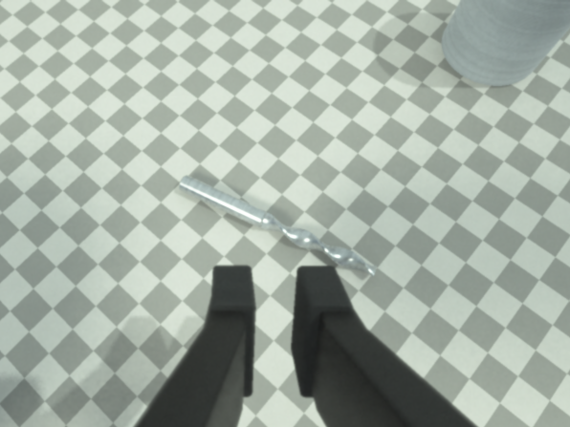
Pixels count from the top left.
Question: How far do the arm's fingertips sit from the spot at pixel 260,42? In millimeters, please.
Answer: 121

Question: How far do the arm's fingertips sit from the spot at pixel 442,334? In millimeters, please.
Answer: 69

Question: How far do the arm's fingertips sit from the drill bit? In millimeters, please.
Answer: 54

